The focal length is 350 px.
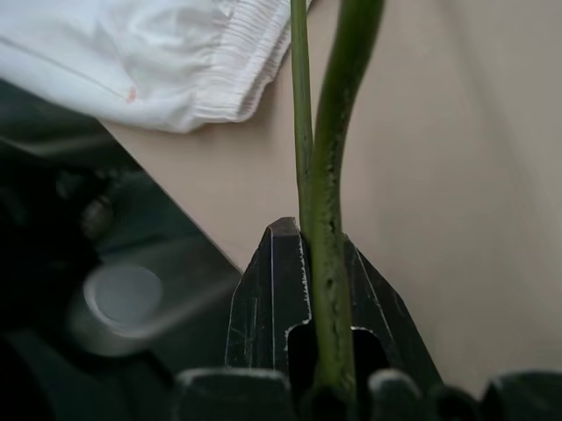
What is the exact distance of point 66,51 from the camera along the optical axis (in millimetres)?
196

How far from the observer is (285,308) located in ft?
0.200

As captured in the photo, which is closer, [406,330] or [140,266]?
[406,330]

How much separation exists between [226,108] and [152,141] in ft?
0.179

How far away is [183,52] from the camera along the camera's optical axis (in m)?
0.169

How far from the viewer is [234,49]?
162 millimetres

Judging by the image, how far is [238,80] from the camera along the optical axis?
0.521 feet

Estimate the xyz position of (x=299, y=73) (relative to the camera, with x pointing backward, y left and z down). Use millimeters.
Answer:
(-94, -6, -37)

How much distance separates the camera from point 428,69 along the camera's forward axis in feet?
0.541

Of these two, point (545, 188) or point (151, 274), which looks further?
point (151, 274)

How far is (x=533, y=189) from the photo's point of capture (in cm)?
14.8

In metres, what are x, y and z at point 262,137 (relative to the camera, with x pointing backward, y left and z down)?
(-0.174, 0.008, -0.036)

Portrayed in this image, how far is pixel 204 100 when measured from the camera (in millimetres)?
162

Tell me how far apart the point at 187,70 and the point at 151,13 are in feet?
0.141

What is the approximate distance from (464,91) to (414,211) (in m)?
0.061

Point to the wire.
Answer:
(329, 218)

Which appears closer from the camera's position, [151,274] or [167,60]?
[167,60]
